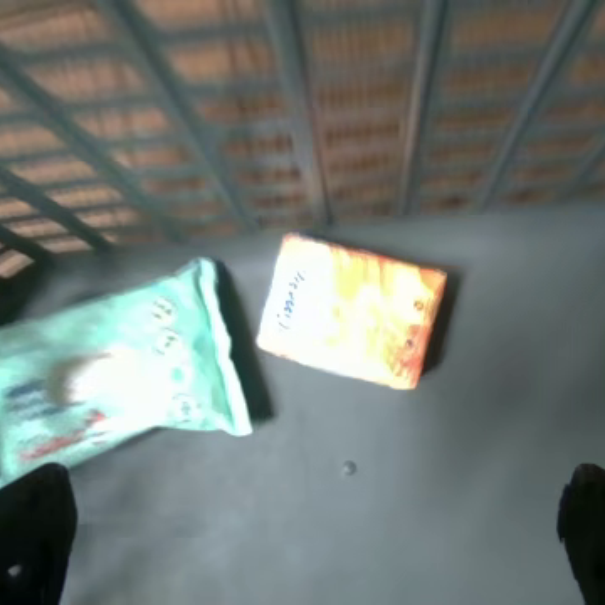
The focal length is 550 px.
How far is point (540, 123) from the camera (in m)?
0.180
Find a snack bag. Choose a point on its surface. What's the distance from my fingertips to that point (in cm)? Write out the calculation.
Where the fingertips would meet: at (311, 496), depth ≈ 9.5 cm
Snack bag: at (352, 305), depth ≈ 23.8 cm
Ahead = object depth - fingertip depth = 23.8 - 9.5 = 14.3 cm
Right of the fingertips ≈ 1.6 cm
Down from the fingertips ≈ -3.3 cm
Total distance = √(ahead² + right² + down²) = √(14.3² + 1.6² + (-3.3)²) = 14.8 cm
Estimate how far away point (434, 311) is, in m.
0.239
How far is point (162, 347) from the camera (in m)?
0.247
